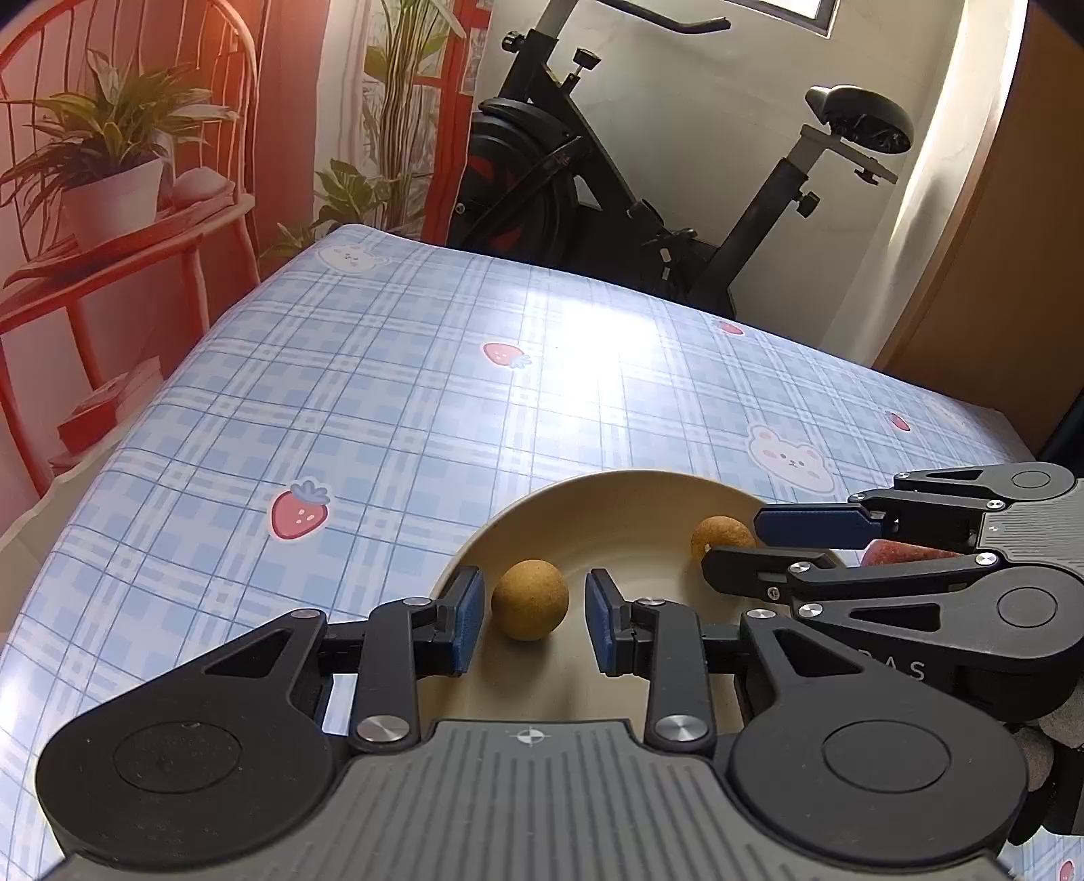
teleop here, will the small brown fruit at (x=528, y=604) fit between the pads at 1.6 cm open? (Y/N) N
Could you figure out which of the plate at (x=630, y=524) and the exercise bike at (x=521, y=209) is farther away? the exercise bike
the depth at the small brown fruit at (x=528, y=604), in centimeters? approximately 15.7 cm
Not the pixel distance, the real one: how far is the exercise bike at (x=521, y=209) from the plate at (x=630, y=524), in centimeters? approximately 101.5 cm
